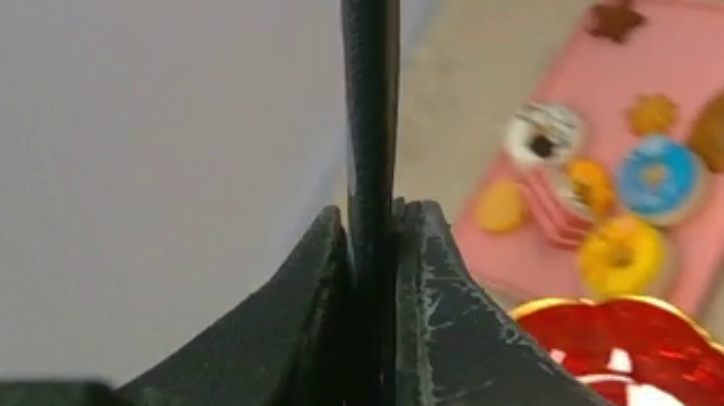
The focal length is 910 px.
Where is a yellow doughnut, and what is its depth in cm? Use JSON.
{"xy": [621, 261], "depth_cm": 65.3}
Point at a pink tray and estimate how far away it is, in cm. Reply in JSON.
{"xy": [701, 39], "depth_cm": 77.9}
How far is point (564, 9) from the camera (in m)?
0.887
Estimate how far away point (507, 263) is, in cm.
72.3
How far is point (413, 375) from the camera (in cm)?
8.2
